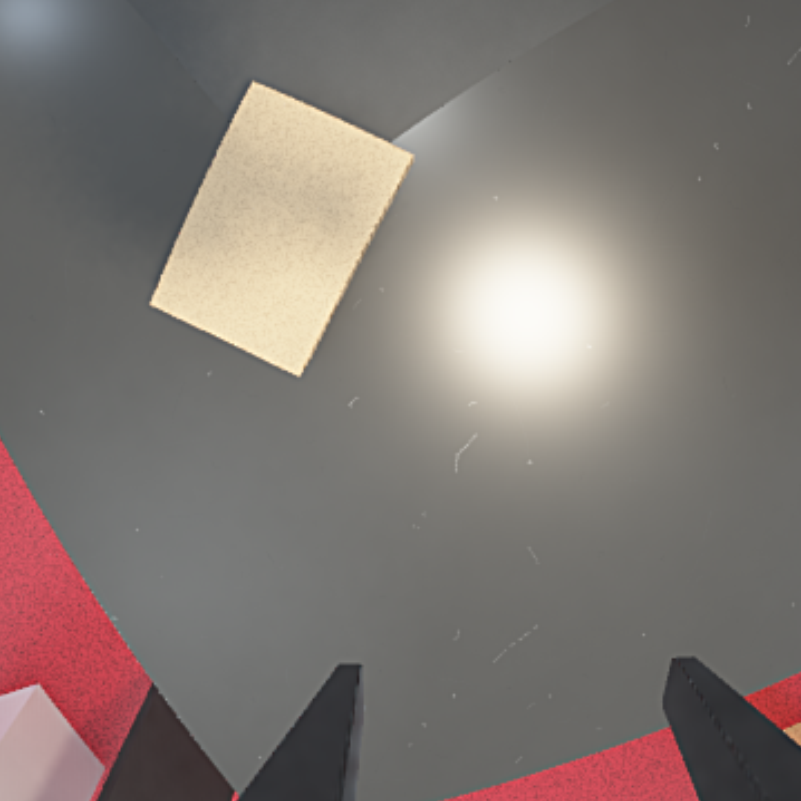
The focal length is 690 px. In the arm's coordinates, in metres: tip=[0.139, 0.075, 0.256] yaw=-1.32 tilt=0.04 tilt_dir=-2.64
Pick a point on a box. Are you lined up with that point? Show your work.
Box: pixel (280, 228)
Going straight down, the gripper lands at: (440, 330)
Error right in the image ≈ -0.087 m
Error up in the image ≈ 0.066 m
Image right, in the arm's axes = (cos(yaw), sin(yaw)) = (cos(-1.32), sin(-1.32)) = (0.248, -0.969)
Image up, in the arm's axes = (-sin(yaw), cos(yaw)) = (0.969, 0.248)
Move = error right * image right + error up * image up = -0.087 * (0.248, -0.969) + 0.066 * (0.969, 0.248) = (0.042, 0.101) m
Goal = tip + move = (0.139, 0.075) + (0.042, 0.101) = (0.181, 0.176) m
Distance to move = sqrt(0.042^2 + 0.101^2) = 0.109 m
Lined up (within 0.02 m)? 0.109 >= 0.02, so no
